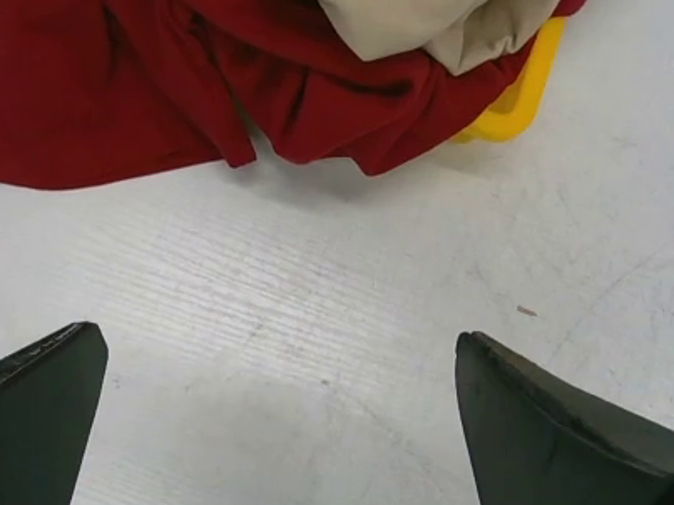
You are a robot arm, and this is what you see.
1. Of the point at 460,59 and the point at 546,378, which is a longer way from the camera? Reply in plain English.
I think the point at 460,59.
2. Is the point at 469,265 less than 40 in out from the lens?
yes
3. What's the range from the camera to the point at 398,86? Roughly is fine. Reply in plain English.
11 in, roughly.
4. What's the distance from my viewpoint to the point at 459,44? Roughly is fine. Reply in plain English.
Somewhere near 13 in.
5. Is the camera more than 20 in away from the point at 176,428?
no
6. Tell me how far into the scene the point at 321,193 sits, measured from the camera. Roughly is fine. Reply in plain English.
It's roughly 15 in from the lens.
